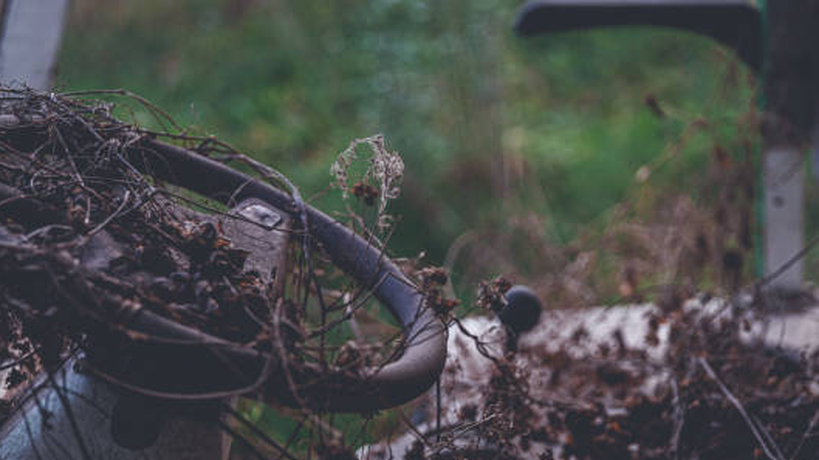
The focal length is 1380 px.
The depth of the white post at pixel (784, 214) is 5.0 ft.
